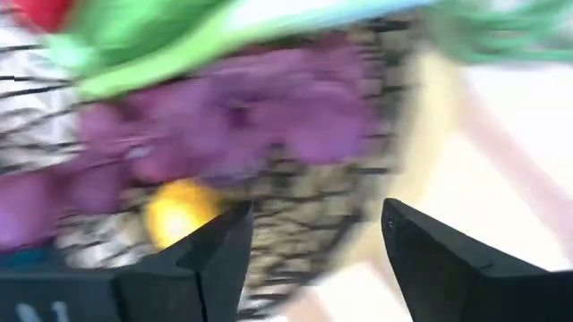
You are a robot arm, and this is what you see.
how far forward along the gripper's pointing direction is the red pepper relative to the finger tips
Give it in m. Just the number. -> 0.094
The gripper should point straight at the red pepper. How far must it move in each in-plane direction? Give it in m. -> 0.159 to the left / 0.079 up
